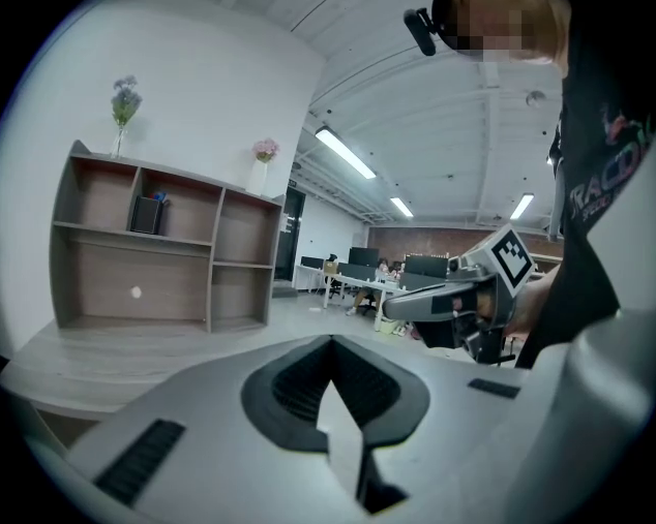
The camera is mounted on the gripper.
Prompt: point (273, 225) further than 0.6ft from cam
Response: Yes

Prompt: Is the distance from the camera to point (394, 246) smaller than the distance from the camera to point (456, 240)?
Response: No

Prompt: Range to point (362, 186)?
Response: 7ft

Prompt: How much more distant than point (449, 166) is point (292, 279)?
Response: 4ft

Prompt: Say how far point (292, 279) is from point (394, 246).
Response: 7ft

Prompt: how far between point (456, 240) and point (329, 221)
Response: 8ft

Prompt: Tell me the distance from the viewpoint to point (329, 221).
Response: 9ft

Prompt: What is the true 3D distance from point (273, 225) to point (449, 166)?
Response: 6ft

